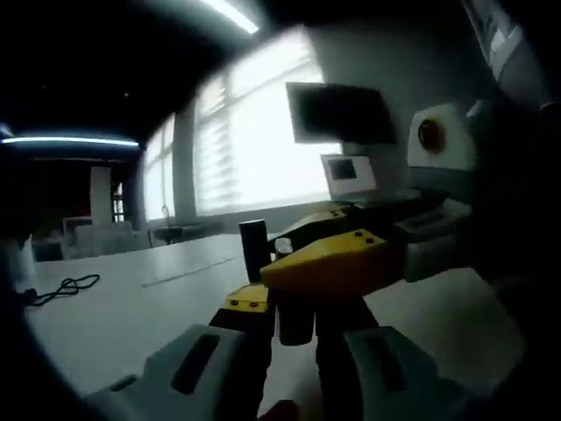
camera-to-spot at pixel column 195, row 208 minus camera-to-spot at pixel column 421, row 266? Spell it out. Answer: Seven feet
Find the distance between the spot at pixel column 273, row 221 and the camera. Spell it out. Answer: Five feet
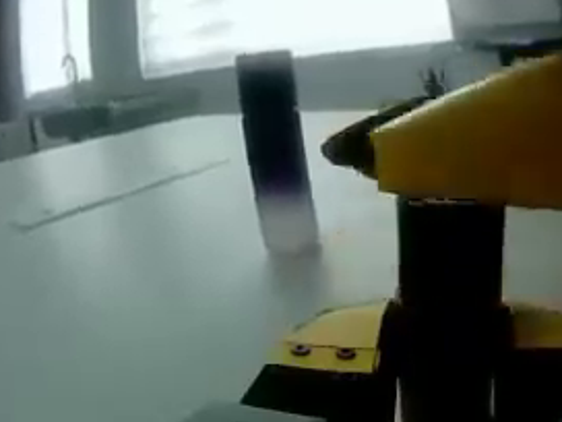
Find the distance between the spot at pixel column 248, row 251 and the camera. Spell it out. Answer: One foot
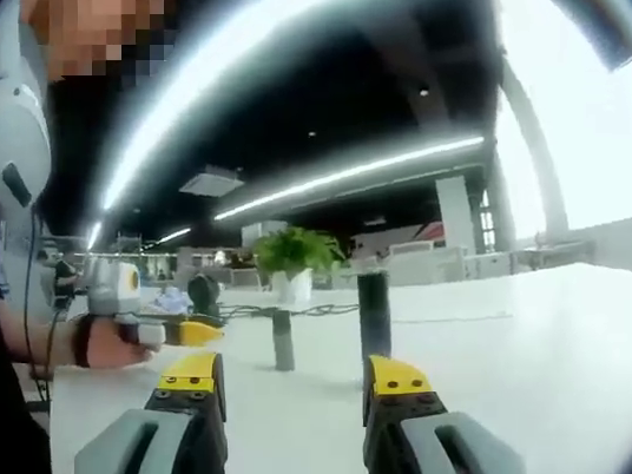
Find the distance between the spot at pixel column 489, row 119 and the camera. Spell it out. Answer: Nine feet
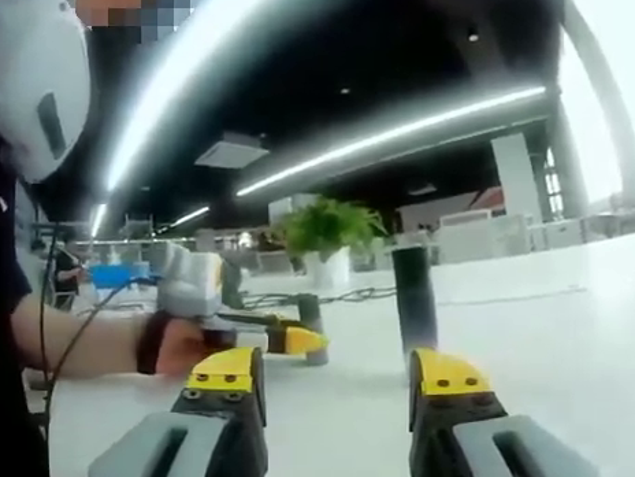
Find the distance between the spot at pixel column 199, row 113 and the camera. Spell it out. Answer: Ten feet
